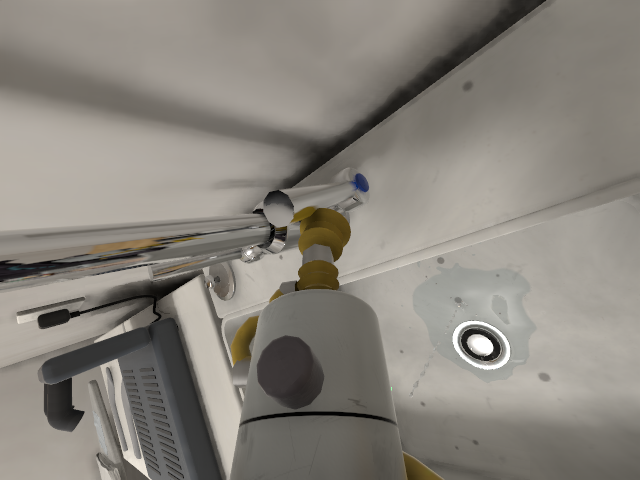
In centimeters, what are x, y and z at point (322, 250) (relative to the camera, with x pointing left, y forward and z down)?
(-0.1, 10.1, 0.4)

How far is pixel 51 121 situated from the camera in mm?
121

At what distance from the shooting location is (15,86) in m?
0.101

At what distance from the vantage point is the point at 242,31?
113 mm

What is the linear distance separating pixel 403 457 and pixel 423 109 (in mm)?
200

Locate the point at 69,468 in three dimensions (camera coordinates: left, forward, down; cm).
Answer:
(131.0, 132.2, 119.5)

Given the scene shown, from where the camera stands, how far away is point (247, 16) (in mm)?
108

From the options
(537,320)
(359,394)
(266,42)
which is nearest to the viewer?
(359,394)

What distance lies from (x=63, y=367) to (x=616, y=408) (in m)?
0.835

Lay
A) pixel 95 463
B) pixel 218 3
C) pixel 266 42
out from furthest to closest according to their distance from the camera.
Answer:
pixel 95 463, pixel 266 42, pixel 218 3

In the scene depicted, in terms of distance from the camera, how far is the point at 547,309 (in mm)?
397

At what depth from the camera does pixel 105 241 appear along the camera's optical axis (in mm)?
109

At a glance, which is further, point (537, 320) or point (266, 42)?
point (537, 320)

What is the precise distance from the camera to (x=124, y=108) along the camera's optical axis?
12.8 cm

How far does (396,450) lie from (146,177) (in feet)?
0.725

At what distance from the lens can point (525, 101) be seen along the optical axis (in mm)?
150

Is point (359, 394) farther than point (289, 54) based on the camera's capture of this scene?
No

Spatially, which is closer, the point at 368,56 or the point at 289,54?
the point at 289,54

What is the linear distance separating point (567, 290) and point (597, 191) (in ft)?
1.125

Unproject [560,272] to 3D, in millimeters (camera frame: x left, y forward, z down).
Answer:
(-363, 382, 49)

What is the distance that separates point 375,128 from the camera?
21.0 cm

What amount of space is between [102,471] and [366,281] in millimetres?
1786

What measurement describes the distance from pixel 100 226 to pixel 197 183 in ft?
0.407
